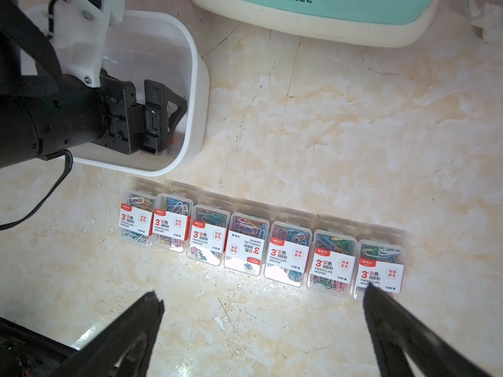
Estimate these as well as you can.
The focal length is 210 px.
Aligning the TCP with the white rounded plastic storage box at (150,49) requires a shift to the left.
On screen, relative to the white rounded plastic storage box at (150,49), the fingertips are lower.
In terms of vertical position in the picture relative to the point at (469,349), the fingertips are further up.
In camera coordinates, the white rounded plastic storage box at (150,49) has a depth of 0.290 m.
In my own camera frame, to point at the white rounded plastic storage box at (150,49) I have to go up.
